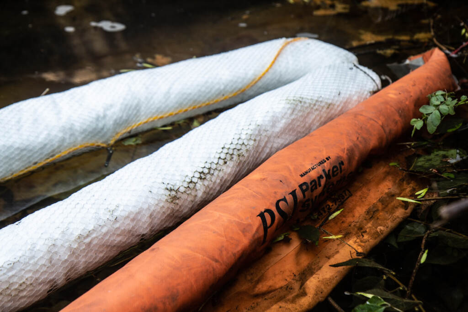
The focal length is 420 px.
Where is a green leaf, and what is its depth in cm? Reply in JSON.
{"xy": [363, 264], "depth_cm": 100.0}
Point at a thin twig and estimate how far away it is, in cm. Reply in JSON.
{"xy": [417, 262], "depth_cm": 104.3}
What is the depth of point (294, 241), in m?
1.137
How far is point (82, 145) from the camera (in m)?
1.402
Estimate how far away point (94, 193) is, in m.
1.121
